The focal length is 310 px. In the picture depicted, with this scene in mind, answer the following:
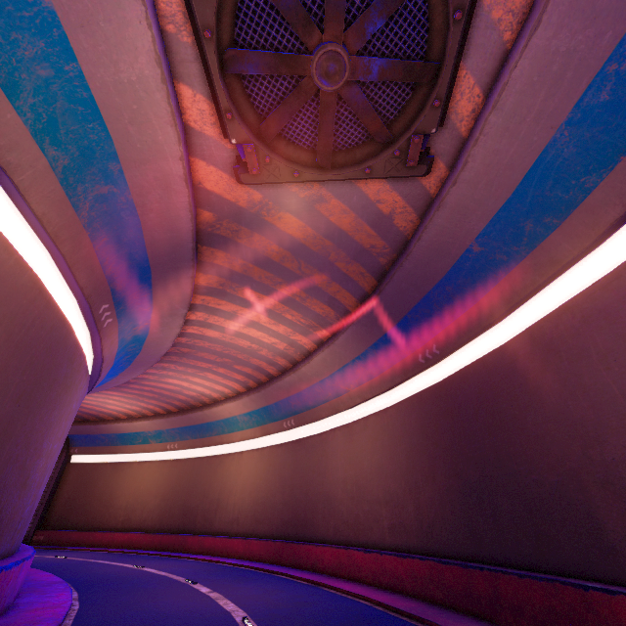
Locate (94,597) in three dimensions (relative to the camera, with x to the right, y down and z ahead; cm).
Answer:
(-831, 1080, 1190)

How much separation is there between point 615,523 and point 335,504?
1436 centimetres

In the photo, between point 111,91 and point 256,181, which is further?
point 256,181

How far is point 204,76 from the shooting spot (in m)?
7.91

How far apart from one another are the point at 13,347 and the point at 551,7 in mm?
14021

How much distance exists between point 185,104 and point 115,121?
1787mm

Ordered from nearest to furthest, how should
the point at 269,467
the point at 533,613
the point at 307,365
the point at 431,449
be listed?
the point at 533,613
the point at 431,449
the point at 307,365
the point at 269,467

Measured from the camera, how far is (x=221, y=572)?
1786 centimetres

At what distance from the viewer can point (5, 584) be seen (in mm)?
8555

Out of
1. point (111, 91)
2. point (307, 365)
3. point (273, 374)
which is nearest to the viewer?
point (111, 91)

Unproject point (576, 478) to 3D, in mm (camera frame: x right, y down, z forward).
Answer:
(6738, 4238, 8000)

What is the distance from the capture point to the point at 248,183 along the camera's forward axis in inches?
370

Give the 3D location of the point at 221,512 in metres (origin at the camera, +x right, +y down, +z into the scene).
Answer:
(-7.81, 16.99, 26.72)

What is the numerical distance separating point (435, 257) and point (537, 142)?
4.48 metres

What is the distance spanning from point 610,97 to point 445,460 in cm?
1216

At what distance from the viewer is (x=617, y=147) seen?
22.9 ft

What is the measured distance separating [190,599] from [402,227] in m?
16.1

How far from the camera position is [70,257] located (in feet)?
29.1

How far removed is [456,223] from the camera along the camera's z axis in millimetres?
10312

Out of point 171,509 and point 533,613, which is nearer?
point 533,613

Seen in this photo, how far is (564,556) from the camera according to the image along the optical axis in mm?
8023

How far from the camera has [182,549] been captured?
2652cm
